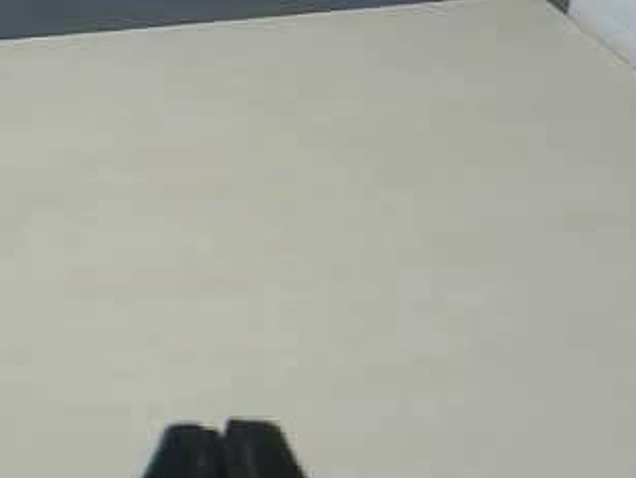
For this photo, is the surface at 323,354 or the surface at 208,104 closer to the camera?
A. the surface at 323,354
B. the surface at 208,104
A
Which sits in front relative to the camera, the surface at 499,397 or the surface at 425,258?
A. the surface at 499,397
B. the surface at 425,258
A
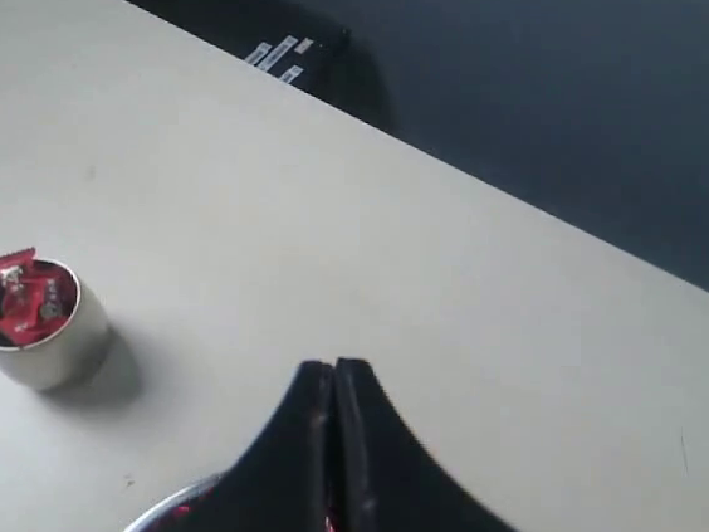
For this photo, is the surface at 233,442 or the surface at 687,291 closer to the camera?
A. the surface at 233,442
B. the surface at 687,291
A
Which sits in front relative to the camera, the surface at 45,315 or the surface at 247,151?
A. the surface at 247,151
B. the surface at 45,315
B
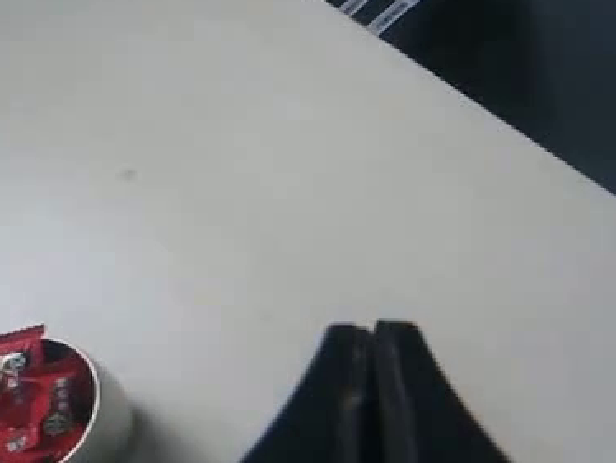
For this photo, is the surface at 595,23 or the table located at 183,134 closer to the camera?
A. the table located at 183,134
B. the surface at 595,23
A
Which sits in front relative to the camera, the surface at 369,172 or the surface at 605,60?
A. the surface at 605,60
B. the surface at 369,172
B
